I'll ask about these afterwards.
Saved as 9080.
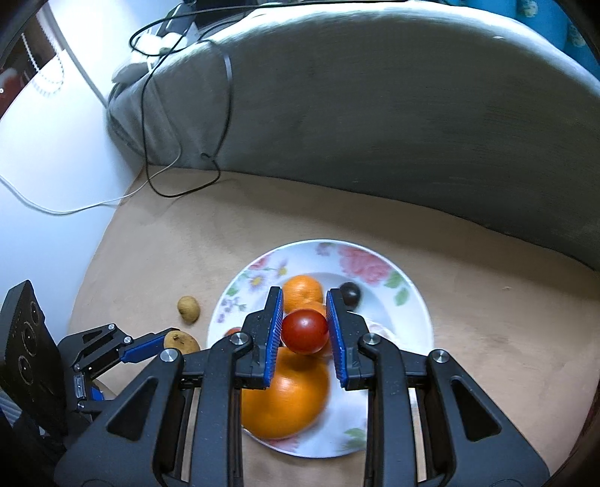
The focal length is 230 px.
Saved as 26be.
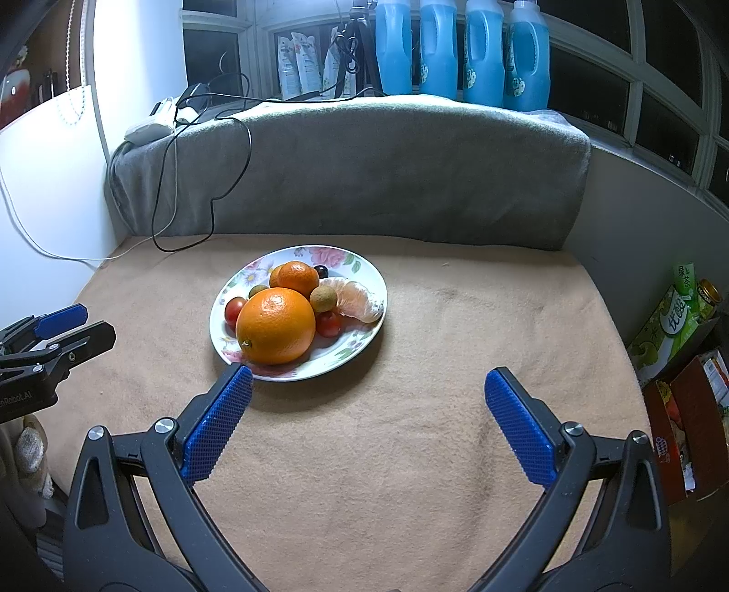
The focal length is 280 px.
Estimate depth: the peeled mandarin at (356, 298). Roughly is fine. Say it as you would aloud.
Twenty-five centimetres.
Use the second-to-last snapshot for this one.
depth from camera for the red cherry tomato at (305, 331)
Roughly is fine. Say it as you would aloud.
Ten centimetres.
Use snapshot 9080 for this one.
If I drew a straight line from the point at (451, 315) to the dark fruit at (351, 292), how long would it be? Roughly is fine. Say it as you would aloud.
Nine centimetres.
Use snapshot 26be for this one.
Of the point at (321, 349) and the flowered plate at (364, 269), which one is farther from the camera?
The flowered plate at (364, 269).
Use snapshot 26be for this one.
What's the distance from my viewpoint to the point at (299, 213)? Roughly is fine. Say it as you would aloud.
Thirty-nine centimetres.
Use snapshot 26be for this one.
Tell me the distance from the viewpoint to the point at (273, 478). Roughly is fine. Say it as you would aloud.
Sixteen centimetres.
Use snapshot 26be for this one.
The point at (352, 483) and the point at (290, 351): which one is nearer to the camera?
The point at (352, 483).
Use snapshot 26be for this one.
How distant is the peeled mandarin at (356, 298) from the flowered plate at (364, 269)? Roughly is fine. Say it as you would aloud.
Six centimetres.
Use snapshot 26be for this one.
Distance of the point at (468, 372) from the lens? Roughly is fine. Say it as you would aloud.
Twenty-two centimetres.
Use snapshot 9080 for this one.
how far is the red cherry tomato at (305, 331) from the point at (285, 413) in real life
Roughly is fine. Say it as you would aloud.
Six centimetres.
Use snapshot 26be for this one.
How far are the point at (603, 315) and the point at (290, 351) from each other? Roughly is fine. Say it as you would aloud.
Thirty-four centimetres.
